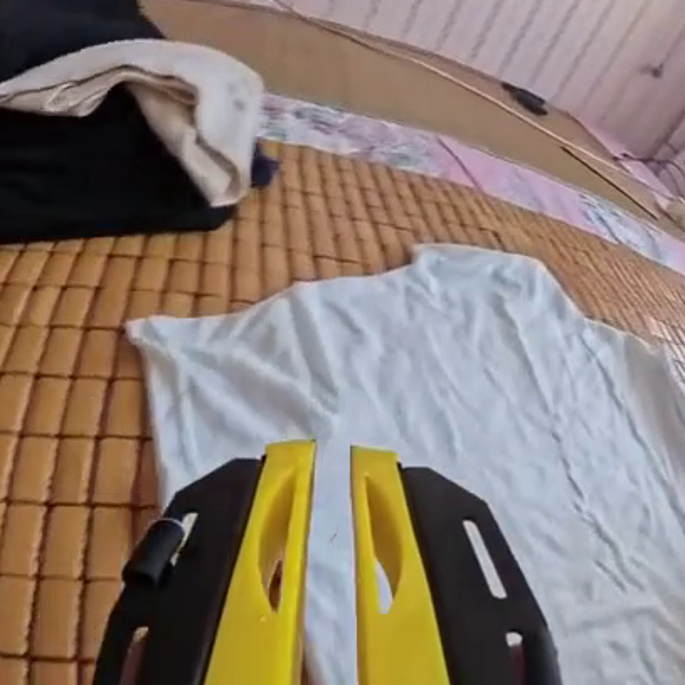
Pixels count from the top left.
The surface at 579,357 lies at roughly 0.454 m from the camera.
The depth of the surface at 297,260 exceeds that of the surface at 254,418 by 0.129 m.
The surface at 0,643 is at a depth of 0.151 m.
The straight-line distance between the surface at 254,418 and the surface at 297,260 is 0.173 m.
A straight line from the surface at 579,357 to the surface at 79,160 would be 0.496 m long.
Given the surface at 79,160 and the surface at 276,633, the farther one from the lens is the surface at 79,160.
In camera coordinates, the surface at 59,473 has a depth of 0.220 m.
